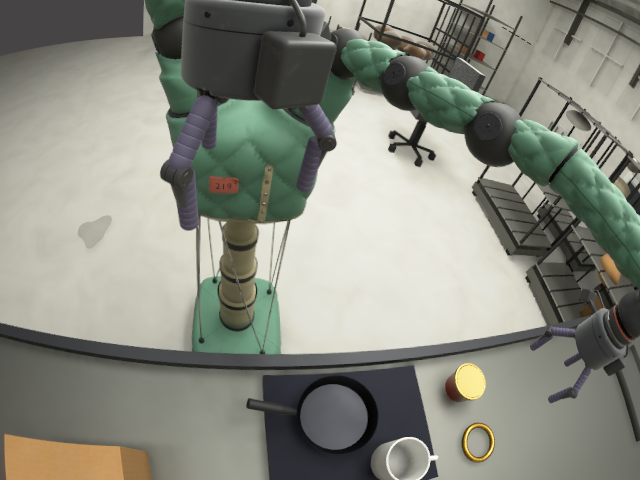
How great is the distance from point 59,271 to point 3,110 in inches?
131.59

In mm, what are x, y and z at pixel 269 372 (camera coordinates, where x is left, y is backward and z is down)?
(117, -676, 307)

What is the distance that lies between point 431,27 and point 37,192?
711.0 cm

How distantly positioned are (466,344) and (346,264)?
1341 millimetres

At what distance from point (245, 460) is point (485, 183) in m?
3.33

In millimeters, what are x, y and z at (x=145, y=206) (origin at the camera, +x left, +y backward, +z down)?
(1263, -2021, -243)

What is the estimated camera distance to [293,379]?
25.66 inches

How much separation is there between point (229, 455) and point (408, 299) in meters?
1.71

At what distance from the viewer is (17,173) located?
1867 millimetres

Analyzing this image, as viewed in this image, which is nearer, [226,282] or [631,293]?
[631,293]

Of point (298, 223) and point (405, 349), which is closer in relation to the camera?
point (405, 349)

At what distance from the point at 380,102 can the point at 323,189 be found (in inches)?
97.17

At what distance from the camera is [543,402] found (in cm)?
74.6

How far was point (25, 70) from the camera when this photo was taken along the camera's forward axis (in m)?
3.18

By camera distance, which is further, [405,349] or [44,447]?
[405,349]

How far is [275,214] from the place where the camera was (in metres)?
0.76

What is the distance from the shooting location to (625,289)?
166.5 cm

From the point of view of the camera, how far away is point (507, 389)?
0.76 m

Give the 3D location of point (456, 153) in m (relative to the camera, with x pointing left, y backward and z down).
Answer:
(-1.807, -3.775, -1.145)

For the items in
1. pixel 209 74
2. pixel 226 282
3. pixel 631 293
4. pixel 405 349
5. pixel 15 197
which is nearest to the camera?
pixel 209 74

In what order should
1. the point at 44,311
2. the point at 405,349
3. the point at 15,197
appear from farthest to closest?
1. the point at 15,197
2. the point at 44,311
3. the point at 405,349

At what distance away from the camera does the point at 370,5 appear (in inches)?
192.48

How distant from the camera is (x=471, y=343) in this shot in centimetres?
81.4
